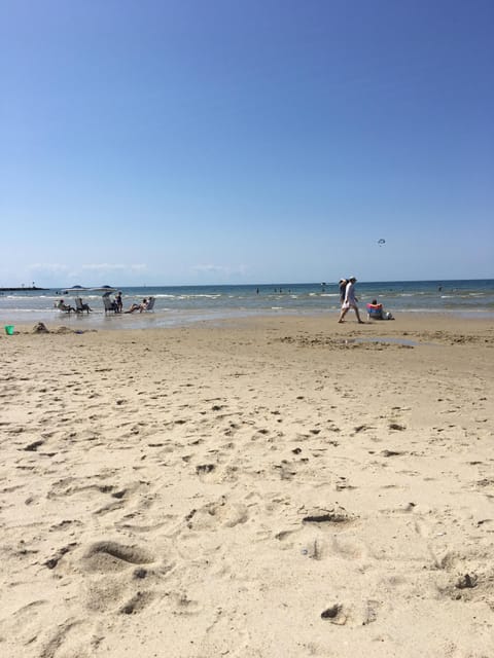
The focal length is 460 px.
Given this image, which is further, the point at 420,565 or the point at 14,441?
the point at 14,441

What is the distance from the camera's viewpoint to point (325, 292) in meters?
65.9

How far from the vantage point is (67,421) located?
5250mm

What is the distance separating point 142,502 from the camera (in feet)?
10.9

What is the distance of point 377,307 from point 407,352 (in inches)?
326

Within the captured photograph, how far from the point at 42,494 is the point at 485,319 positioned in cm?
2074

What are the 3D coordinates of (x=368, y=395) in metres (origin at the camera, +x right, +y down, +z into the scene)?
(1.72, 0.94, 6.52)

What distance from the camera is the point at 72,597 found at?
2312 mm

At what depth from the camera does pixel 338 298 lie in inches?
1709

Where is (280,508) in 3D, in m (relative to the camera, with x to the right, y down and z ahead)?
(0.23, 1.26, 3.23)

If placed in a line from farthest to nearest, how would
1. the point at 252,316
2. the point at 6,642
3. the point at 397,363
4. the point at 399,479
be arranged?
1. the point at 252,316
2. the point at 397,363
3. the point at 399,479
4. the point at 6,642

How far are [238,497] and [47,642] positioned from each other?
1.62 m

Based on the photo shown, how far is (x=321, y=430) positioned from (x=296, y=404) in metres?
1.08

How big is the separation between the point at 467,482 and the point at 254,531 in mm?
1781

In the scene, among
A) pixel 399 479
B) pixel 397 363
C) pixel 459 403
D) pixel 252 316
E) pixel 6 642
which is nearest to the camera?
pixel 6 642

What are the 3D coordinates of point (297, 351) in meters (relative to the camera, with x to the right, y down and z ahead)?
(1.24, 0.54, 11.23)

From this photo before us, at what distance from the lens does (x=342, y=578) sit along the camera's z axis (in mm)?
2471

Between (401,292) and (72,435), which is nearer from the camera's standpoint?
(72,435)

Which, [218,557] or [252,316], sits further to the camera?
[252,316]

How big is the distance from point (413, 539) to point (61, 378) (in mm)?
6455

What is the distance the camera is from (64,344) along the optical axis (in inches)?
511

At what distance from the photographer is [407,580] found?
244 centimetres

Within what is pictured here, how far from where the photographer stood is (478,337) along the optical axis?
13.4m
